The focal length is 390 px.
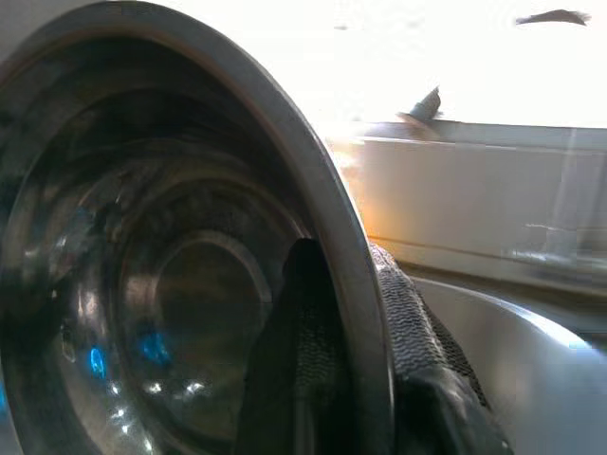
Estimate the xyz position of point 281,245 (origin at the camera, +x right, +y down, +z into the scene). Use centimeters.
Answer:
(-0.7, 0.6, 11.5)

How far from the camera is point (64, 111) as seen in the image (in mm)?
111

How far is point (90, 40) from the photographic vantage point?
0.081m

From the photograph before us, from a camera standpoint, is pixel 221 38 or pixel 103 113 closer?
pixel 221 38

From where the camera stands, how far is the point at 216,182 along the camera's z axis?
0.404ft

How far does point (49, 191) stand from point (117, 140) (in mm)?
30

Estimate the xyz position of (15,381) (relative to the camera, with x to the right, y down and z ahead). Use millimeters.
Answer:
(-100, 55, 134)

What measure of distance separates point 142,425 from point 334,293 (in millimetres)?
118

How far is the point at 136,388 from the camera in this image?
0.474 ft

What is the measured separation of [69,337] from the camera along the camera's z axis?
0.142 meters

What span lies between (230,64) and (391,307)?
0.048m

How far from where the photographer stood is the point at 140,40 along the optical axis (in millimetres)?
73

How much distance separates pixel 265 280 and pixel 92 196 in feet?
0.221

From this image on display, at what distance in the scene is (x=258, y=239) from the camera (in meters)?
0.121

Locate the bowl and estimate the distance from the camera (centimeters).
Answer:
(160,284), 14.2 centimeters

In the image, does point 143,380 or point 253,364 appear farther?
point 143,380

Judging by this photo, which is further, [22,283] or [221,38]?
[22,283]

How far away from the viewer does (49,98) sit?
4.15 inches
